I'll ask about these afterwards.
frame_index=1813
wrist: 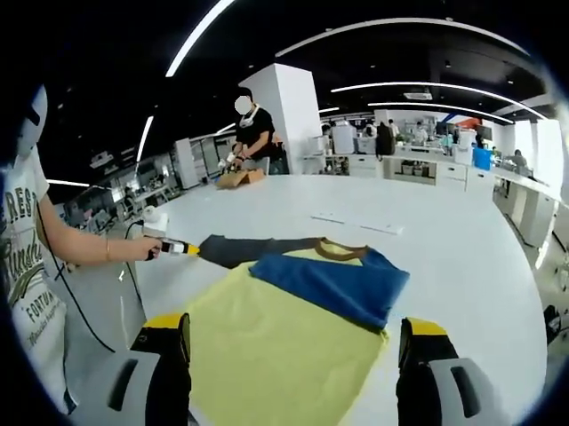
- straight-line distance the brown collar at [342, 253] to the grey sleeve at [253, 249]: 23.1cm
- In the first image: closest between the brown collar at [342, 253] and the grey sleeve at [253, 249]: the brown collar
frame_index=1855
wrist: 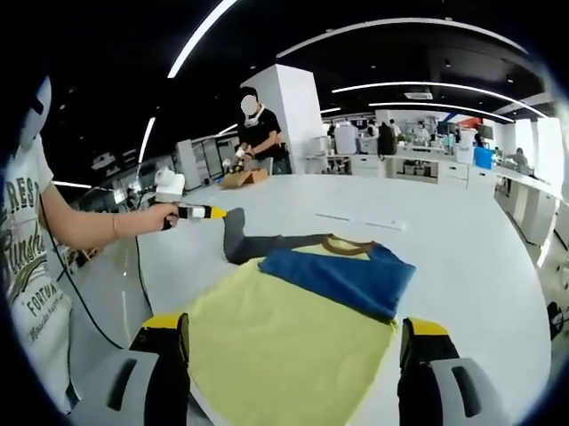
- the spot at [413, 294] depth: 26.5cm
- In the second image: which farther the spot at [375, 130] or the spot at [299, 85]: the spot at [375, 130]
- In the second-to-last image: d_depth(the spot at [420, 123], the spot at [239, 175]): 280.5cm
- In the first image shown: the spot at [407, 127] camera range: 452.3cm
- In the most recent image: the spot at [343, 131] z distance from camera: 218.3cm
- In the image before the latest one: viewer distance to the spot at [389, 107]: 493.1cm
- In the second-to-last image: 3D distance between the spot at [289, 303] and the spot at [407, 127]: 656.1cm
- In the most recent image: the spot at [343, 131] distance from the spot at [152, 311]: 259.2cm
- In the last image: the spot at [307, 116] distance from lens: 275.4cm
